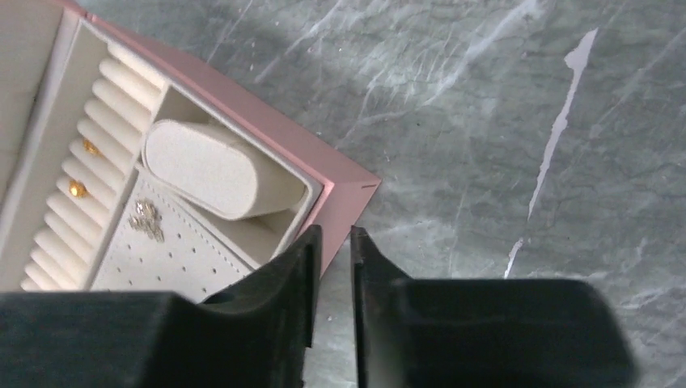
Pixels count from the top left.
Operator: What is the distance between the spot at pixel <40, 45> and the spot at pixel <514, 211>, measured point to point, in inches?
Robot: 11.0 in
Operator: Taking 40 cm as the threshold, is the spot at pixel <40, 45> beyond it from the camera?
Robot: No
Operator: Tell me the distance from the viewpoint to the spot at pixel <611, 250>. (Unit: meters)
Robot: 0.180 m
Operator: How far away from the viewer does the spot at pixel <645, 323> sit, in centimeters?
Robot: 17.6 cm
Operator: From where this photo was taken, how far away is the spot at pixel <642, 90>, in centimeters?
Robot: 17.3 cm
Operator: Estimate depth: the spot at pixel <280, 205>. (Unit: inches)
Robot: 6.7 in
